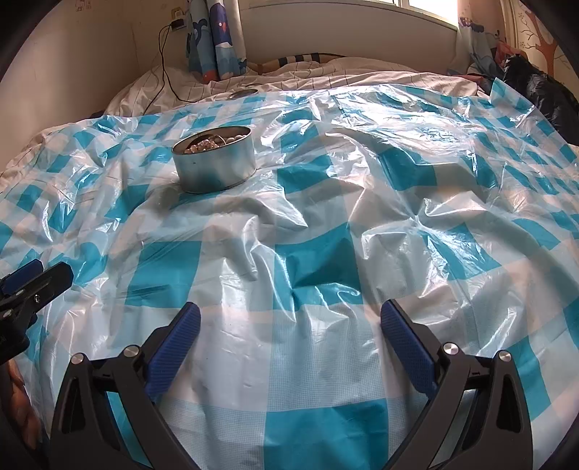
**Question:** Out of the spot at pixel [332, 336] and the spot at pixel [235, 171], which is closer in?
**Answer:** the spot at pixel [332, 336]

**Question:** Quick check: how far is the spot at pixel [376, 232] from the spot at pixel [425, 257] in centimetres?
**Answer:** 3.7 centimetres

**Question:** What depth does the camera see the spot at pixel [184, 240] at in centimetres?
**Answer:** 15.9 centimetres

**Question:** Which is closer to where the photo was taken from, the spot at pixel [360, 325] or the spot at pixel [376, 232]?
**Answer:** the spot at pixel [360, 325]

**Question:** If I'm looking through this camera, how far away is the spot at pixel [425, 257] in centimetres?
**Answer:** 12.2 centimetres

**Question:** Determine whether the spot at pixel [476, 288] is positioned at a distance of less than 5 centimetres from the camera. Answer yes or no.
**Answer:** no

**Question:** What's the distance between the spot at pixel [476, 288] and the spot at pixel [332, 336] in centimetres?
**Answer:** 9.0 centimetres

